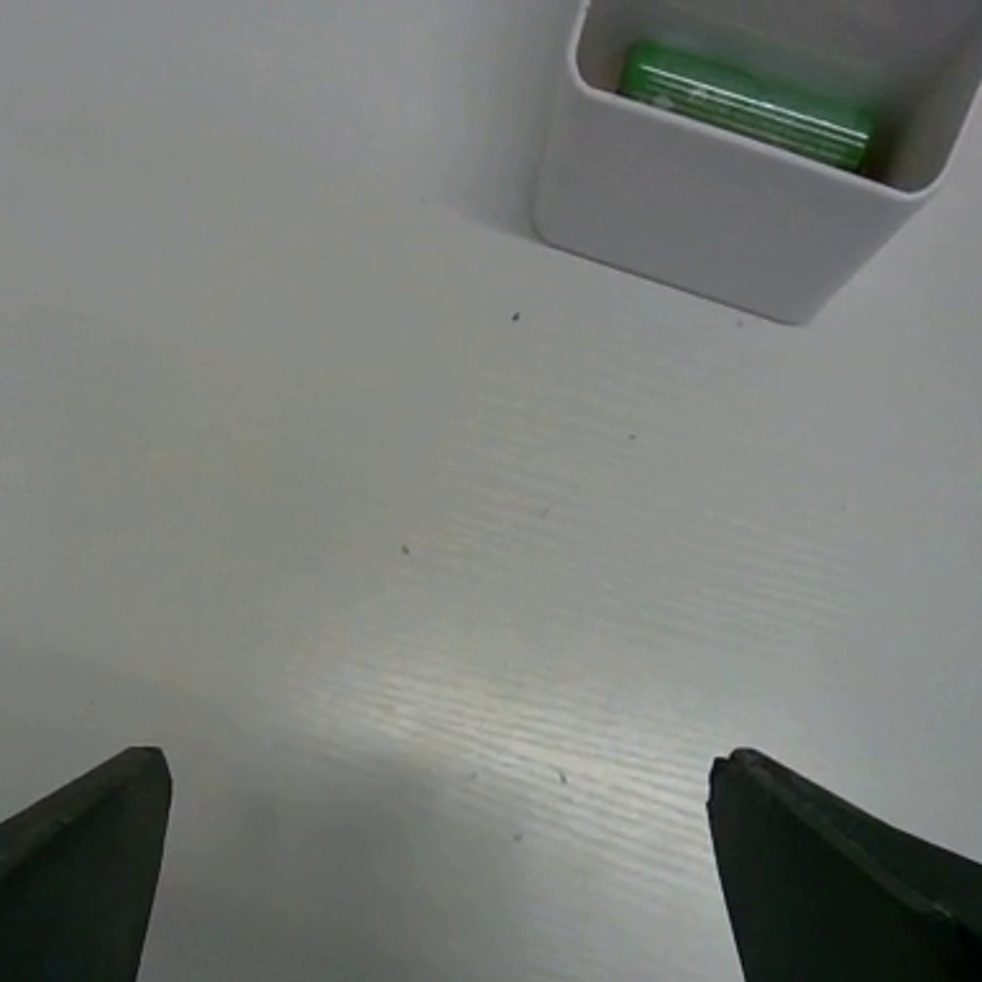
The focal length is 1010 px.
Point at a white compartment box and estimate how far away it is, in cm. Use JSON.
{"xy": [696, 205], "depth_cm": 26.1}
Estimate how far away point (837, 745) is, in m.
0.284
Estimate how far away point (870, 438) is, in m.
0.299
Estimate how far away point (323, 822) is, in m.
0.272
